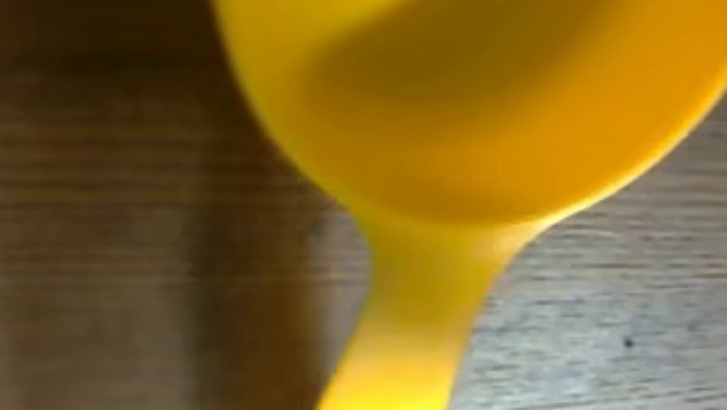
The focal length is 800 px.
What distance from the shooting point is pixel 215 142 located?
10.7cm

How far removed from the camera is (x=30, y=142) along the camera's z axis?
0.099m

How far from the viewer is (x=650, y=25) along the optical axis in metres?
0.100

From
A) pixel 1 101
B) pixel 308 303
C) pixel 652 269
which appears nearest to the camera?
pixel 1 101

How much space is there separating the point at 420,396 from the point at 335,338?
0.018 m

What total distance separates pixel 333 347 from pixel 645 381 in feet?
0.216

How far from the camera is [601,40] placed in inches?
4.01

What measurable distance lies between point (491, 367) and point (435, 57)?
0.058m

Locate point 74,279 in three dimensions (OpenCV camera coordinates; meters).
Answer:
(-0.039, 0.010, 0.106)

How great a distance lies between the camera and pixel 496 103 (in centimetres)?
10.3

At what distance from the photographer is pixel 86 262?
106 mm

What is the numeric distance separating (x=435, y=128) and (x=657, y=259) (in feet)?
0.203

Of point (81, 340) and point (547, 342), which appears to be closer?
point (81, 340)

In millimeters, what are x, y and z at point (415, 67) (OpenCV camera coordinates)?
(7, -18, 106)

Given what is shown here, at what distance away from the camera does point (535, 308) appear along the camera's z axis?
0.136m

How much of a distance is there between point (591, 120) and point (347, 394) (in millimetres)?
49

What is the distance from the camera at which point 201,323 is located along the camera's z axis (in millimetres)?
114

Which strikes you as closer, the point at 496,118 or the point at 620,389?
the point at 496,118

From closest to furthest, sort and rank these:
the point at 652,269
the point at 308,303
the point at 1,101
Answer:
the point at 1,101 → the point at 308,303 → the point at 652,269

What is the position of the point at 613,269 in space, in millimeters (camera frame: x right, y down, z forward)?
(44, 11, 139)

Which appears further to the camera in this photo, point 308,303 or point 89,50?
point 308,303

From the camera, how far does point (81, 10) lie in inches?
3.81

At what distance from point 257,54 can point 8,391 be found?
0.190 feet
